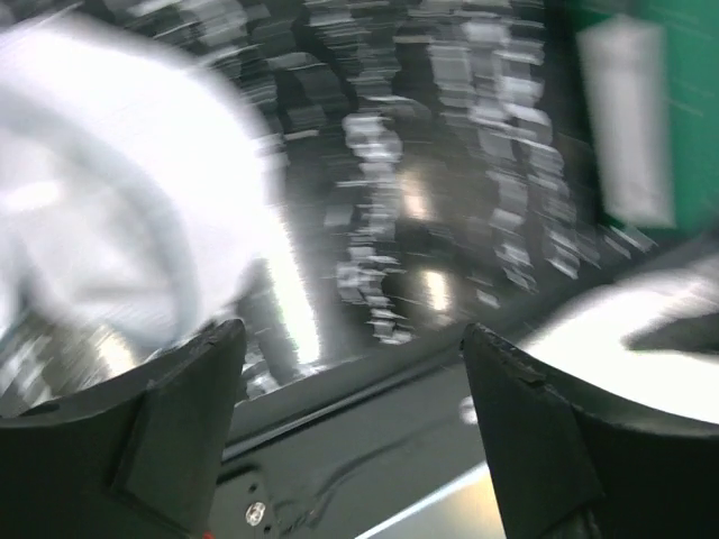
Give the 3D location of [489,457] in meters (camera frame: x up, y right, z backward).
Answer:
(-0.050, 0.035, -0.119)

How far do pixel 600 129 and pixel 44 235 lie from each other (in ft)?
1.654

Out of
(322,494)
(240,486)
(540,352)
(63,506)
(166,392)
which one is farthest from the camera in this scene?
(540,352)

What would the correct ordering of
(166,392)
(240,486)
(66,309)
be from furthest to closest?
(240,486), (66,309), (166,392)

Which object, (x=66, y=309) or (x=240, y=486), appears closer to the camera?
(x=66, y=309)

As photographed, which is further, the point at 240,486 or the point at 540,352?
the point at 540,352

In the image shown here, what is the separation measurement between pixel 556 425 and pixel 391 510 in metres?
0.389

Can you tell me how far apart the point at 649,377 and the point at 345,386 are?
0.386 meters

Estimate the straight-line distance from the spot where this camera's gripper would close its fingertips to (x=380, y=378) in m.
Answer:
0.264

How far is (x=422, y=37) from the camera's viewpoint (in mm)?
376

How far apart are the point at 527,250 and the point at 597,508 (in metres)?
0.404

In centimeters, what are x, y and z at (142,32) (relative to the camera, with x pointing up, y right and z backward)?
(16.8, -15.2, -30.0)

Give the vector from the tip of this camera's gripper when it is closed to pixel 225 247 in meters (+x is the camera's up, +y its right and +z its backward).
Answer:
(0.036, -0.083, -0.124)

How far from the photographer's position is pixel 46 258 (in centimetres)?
27.7

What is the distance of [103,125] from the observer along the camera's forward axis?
10.24 inches

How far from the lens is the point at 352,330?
0.383 meters

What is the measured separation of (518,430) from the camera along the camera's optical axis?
0.097 meters

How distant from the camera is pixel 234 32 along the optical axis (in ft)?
1.055

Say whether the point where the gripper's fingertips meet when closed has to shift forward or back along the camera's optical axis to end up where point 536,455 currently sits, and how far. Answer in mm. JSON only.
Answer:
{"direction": "back", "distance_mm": 62}

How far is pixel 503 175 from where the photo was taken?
0.422 m

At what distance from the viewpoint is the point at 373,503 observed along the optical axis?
0.405 m

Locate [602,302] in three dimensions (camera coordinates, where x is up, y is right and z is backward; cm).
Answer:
(-3.3, 27.2, -49.1)

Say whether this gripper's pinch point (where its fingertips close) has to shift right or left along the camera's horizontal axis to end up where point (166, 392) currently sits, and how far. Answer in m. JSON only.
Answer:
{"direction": "left", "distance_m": 0.037}

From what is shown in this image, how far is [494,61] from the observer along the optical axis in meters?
0.405

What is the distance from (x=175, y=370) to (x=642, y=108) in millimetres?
487

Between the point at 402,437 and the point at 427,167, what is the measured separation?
25.0 cm

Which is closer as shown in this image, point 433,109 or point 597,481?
point 597,481
